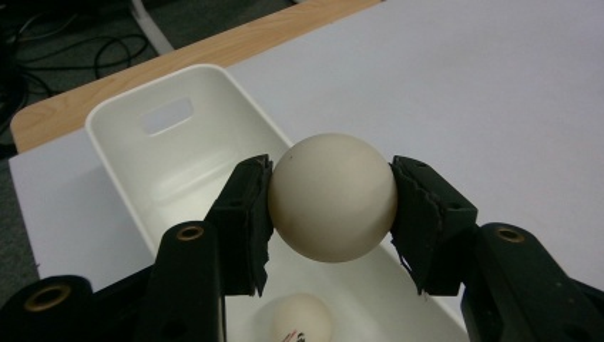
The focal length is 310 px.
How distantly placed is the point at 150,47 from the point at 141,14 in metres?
0.194

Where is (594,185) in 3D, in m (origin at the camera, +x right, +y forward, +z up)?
(0.275, 0.289, -0.013)

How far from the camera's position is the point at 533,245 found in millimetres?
65

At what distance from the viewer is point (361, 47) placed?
15.74 inches

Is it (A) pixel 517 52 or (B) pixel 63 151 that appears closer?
(B) pixel 63 151

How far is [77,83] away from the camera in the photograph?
1.305m

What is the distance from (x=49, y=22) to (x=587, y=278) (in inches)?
83.22

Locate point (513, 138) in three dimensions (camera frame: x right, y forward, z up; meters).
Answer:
(0.219, 0.319, 0.034)

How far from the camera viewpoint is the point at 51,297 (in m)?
0.056

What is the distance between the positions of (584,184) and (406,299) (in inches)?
9.91

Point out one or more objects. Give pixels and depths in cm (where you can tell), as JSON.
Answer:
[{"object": "long white plastic bin", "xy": [164, 153], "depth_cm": 25.8}, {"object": "cream plastic ball", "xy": [332, 197]}]

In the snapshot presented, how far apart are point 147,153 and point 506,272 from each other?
253 mm

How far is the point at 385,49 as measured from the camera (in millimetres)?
399

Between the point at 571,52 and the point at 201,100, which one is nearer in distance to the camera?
the point at 201,100

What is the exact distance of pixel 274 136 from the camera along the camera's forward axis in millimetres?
200

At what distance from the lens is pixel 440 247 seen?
7.4 cm

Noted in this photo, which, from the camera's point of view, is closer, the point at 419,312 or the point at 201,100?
the point at 419,312

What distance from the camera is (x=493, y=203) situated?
276 millimetres
